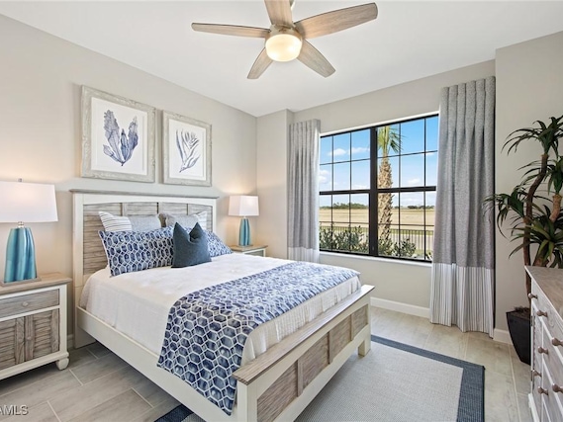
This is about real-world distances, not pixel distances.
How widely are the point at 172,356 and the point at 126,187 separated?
2056mm

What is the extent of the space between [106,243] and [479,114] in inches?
150

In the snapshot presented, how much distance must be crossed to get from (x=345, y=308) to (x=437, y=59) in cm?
269

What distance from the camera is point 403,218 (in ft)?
12.1

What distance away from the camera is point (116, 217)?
8.85 feet

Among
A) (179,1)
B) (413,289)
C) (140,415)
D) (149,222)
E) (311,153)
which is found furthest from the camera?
(311,153)

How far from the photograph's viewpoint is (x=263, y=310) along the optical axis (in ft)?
5.18

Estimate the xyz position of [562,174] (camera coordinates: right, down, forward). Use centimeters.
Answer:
(213, -28, 218)

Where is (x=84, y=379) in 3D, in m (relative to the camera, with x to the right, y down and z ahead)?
(-1.49, 1.28, 2.09)

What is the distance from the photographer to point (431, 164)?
3.47 m

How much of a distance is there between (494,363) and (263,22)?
3.42m

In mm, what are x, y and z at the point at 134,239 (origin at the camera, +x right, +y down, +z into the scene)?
(-1338, 260, 2522)

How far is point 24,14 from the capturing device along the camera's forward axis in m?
2.21

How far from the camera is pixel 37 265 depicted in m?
2.38

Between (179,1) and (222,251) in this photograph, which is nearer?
(179,1)

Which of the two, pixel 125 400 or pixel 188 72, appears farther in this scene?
pixel 188 72

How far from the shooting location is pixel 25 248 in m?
2.08

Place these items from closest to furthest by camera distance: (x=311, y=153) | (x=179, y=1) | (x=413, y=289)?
(x=179, y=1), (x=413, y=289), (x=311, y=153)

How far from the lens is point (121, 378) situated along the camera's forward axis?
83.7 inches

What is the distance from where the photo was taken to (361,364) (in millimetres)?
2356

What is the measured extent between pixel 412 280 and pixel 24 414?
3.67 m

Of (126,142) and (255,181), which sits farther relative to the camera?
(255,181)

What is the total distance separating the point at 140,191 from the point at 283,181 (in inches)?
81.6
